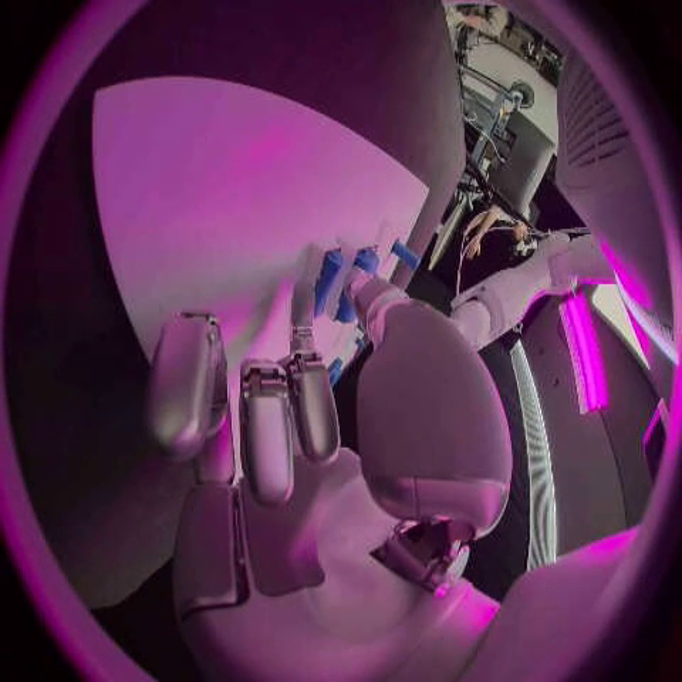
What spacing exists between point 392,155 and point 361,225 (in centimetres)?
6.1

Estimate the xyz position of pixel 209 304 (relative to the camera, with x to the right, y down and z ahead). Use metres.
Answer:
(-0.064, -0.015, 0.084)

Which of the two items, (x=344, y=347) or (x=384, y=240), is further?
(x=344, y=347)

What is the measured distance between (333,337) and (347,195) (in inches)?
6.74

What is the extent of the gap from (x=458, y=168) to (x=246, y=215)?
0.594 m

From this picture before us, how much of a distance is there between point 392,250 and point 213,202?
9.32 inches

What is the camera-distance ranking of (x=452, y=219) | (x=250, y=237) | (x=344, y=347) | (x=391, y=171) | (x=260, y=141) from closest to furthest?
(x=260, y=141) → (x=250, y=237) → (x=391, y=171) → (x=344, y=347) → (x=452, y=219)

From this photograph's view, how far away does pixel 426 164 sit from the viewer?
207mm

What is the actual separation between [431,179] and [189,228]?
1.152ft

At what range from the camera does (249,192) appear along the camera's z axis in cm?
7.0

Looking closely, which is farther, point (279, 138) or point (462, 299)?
point (462, 299)

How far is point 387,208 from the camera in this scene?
7.20 inches

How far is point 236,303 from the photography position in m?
0.099

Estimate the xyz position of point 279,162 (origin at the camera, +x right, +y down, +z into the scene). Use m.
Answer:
(-0.026, -0.067, 0.073)

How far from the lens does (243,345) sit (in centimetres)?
12.3

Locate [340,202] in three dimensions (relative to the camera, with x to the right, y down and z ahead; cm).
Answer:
(0.3, -7.9, 12.3)

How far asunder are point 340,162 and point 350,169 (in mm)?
13

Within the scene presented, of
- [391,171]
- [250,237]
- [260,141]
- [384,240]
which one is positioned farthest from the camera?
[384,240]

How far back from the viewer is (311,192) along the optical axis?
9.9 cm

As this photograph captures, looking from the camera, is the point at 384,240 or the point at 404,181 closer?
the point at 404,181

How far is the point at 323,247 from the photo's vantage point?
13.7 cm

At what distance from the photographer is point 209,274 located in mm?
76

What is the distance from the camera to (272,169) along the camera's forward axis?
7.2 cm
